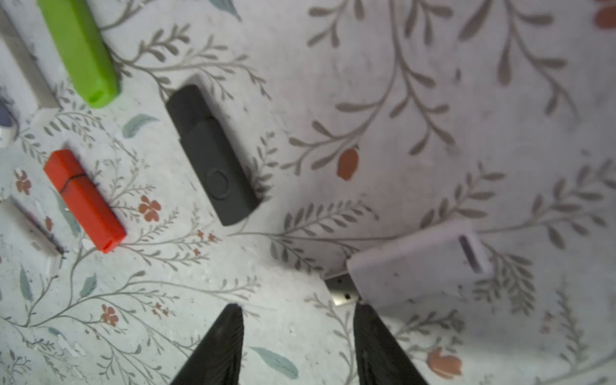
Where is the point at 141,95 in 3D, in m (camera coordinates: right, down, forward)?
(-0.075, -0.041, 0.109)

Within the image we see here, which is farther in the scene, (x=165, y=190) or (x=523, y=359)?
(x=165, y=190)

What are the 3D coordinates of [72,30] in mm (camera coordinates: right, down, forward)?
(-100, -64, 100)

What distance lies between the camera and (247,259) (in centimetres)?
11.7

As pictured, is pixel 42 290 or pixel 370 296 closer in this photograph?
pixel 370 296

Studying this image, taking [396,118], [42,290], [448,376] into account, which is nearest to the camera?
[396,118]

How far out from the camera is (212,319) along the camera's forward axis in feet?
0.45

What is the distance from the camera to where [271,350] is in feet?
0.42

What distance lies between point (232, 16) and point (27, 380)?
34.3 cm

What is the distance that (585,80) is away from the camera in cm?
6.8

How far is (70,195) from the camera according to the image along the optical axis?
0.426 feet

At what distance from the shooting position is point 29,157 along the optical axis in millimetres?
145

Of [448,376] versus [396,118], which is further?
[448,376]

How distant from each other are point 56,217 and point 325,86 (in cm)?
18.2

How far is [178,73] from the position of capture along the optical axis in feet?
0.33

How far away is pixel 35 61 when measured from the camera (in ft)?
0.40

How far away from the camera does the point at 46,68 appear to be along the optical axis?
0.12m

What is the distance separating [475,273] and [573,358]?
0.127ft

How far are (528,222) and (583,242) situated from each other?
0.01m

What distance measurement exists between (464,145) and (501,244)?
0.03m

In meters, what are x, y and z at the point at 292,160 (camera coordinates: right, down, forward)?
(-0.006, -0.012, 0.097)

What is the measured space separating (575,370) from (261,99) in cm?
13.6

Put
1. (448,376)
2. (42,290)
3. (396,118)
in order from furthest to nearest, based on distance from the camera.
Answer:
(42,290)
(448,376)
(396,118)
